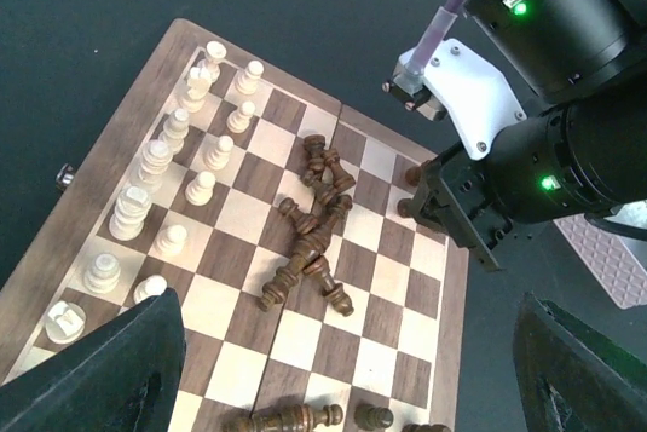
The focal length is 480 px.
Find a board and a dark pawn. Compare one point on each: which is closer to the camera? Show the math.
Board: at (390, 355), depth: about 32.1 cm
Dark pawn: at (368, 416), depth: about 28.3 cm
Compare the depths: 28.3 < 32.1
Closer: dark pawn
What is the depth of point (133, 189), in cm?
23.2
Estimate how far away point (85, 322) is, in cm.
22.7
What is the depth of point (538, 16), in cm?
17.8
